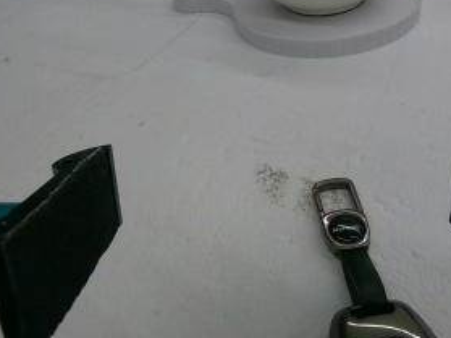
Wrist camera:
What would you say the width of the metal key clip located at (346,223) is?
=> approx. 1.9cm
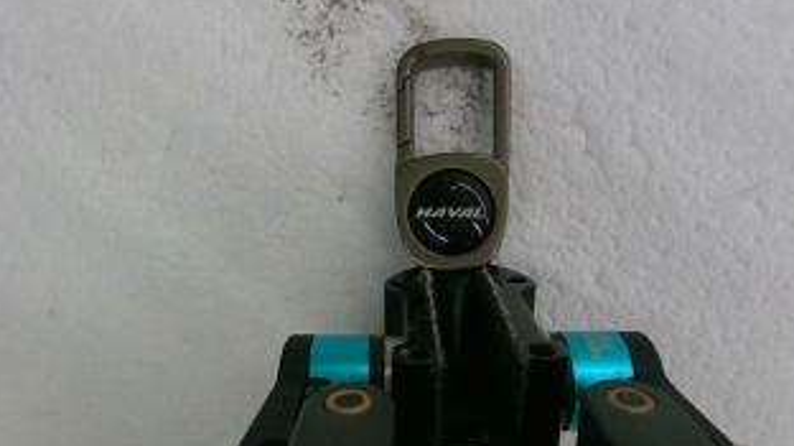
What would you say the width of the metal key fob is?
=> approx. 2.1cm
